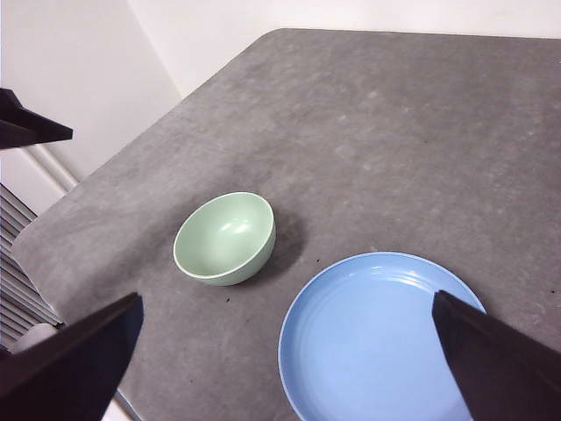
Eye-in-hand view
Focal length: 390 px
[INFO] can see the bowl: True
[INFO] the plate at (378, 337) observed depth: 40 centimeters
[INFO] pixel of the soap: Not in frame
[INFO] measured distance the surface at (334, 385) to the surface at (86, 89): 132 centimeters
